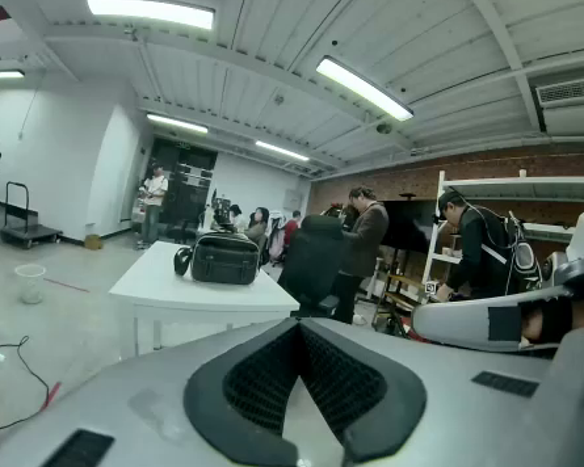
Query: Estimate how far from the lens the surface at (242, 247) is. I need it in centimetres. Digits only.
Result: 73.7
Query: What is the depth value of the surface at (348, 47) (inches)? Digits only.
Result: 56.6
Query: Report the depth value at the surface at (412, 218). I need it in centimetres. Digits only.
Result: 249.0
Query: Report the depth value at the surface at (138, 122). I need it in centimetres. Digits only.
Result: 315.1
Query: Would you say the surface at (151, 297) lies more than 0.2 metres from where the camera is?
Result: Yes
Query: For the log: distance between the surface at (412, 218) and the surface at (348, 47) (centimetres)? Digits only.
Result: 222.5
